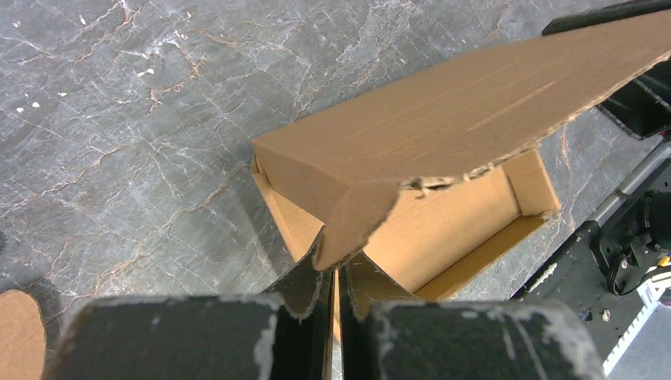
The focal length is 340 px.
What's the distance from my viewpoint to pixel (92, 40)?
About 7.8 in
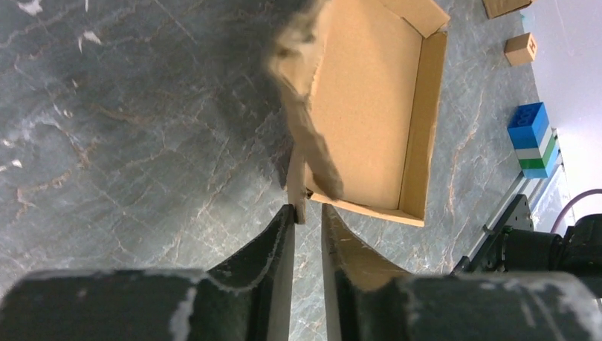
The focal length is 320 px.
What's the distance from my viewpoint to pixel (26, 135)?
About 6.1 in
